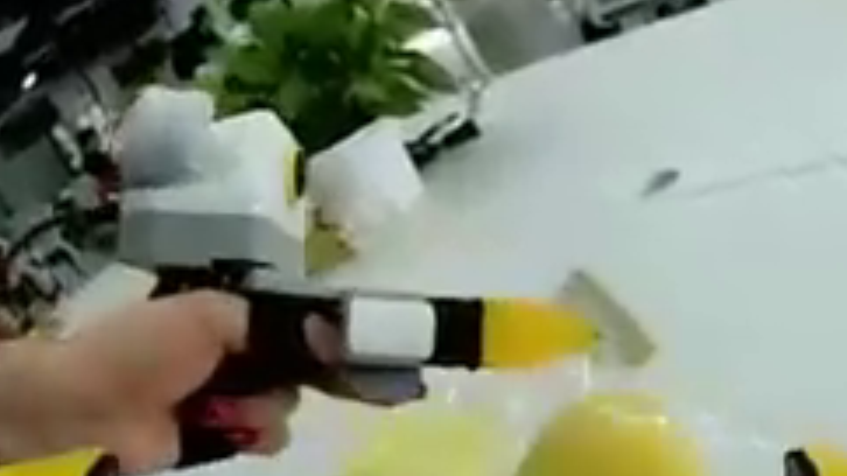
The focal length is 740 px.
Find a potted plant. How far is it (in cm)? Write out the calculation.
Location: (323, 61)
Edge pixels: (266, 2), (405, 145)
Size in pixels = sqrt((405 - 266)^2 + (145 - 2)^2) = 199 px
Real size ≈ 26.9 cm
Distance = focal length * real size / size in pixels = 740 * 26.9 / 199 = 100.0 cm
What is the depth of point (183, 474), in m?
0.603
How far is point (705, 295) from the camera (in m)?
0.477
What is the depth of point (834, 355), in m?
0.355
